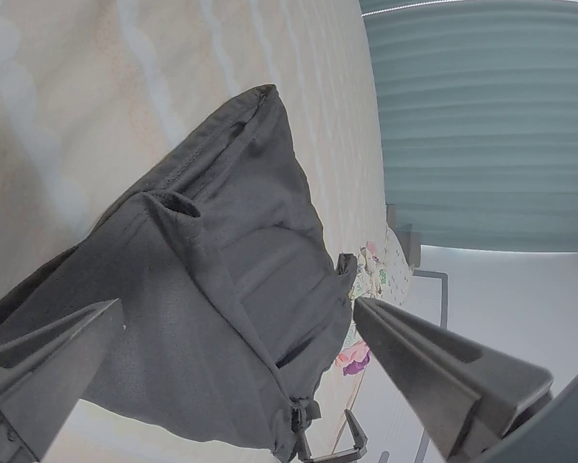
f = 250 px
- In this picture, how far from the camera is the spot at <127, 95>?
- 10.4cm
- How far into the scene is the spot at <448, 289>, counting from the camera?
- 167.7cm
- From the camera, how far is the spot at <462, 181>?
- 157.9cm
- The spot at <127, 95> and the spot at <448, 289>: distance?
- 204.1cm
